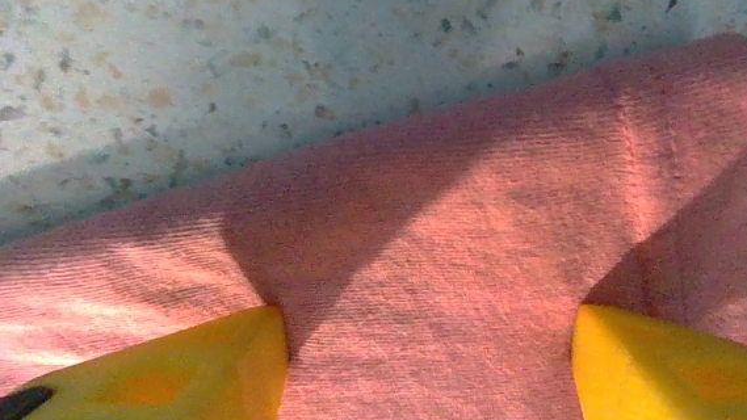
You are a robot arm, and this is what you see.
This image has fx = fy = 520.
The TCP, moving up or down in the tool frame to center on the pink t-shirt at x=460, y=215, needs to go 24 mm up.
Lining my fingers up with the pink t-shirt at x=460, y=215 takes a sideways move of 5 mm to the right.
